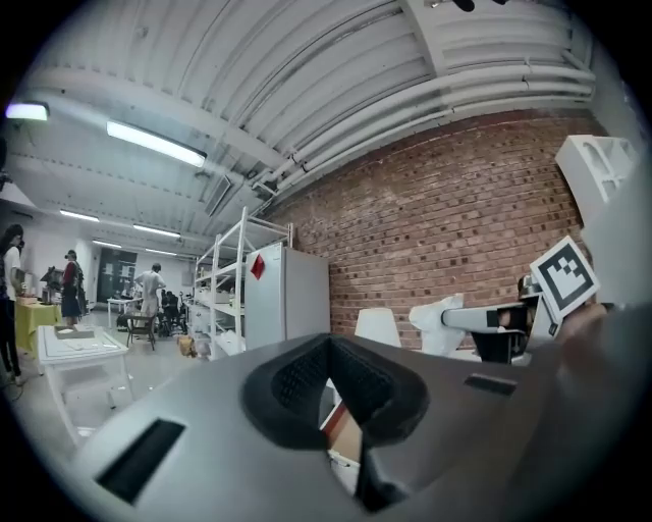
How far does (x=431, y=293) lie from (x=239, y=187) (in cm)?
249.1

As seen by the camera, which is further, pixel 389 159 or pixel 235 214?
pixel 235 214

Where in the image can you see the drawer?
(346, 433)

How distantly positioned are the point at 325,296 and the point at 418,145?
161.9 cm

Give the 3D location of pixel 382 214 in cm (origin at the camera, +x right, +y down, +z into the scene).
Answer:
(46.8, -38.4, 123.6)

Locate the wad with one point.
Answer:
[437,313]

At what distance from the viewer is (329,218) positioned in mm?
1576

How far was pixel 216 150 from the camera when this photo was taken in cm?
145.5

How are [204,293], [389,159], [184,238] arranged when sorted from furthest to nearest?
[184,238] > [204,293] > [389,159]

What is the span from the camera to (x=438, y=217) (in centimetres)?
96.1

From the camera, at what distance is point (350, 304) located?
4.215 ft

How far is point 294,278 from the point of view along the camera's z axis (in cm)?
104.6

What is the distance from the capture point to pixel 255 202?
7.171 feet

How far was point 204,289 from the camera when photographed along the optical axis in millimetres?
2248

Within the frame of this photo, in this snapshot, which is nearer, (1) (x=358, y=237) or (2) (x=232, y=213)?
(1) (x=358, y=237)

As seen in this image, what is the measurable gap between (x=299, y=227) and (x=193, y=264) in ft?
15.371

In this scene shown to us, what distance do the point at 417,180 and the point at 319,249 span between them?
3.649 ft

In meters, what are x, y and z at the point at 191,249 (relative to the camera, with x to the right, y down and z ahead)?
(-4.170, -0.320, 3.779)

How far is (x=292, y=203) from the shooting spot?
6.608ft
